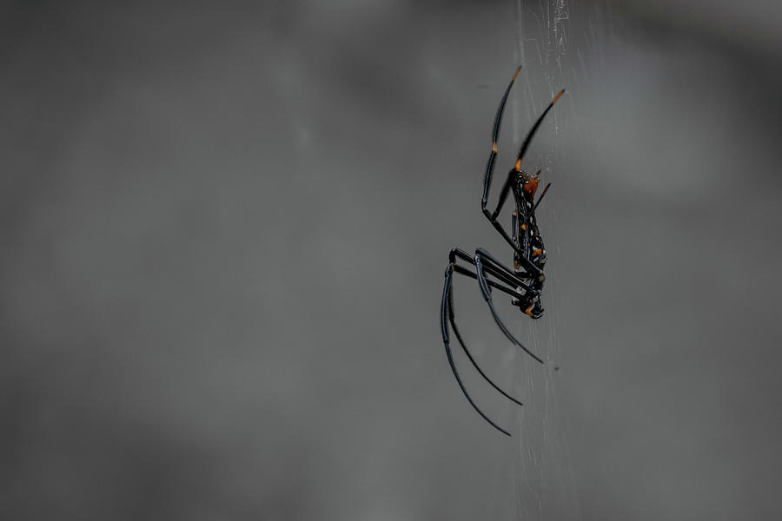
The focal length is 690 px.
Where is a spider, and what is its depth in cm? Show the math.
Position in the image: (497, 271)
Opposite edges: (476, 409), (520, 68)
Span in pixels = √((520 - 476)² + (409 - 68)²) = 344 px
Actual span ≈ 9.6 cm
Depth = focal length · actual span / span in pixels = 690 · 9.6 / 344 = 19.3 cm
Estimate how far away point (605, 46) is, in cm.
18.9
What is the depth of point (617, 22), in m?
0.184
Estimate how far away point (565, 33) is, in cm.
19.8
